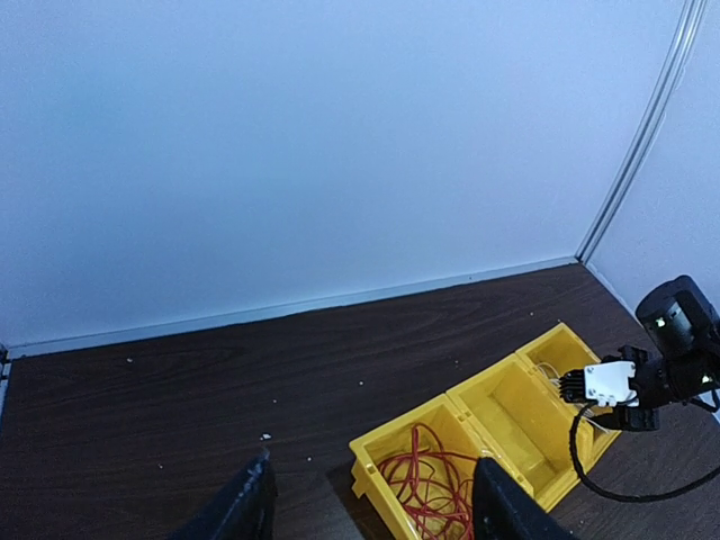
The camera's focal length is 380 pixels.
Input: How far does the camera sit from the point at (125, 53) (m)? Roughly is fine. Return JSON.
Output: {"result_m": 0.26}
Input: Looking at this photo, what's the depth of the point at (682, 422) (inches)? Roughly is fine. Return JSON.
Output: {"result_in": 19}
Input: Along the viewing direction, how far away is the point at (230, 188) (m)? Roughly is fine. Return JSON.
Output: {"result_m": 0.41}
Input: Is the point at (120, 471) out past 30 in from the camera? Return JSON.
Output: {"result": false}
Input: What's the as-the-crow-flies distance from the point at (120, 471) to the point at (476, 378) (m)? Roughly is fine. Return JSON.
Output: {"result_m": 0.41}
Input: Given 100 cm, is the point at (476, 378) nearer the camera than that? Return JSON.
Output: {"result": true}
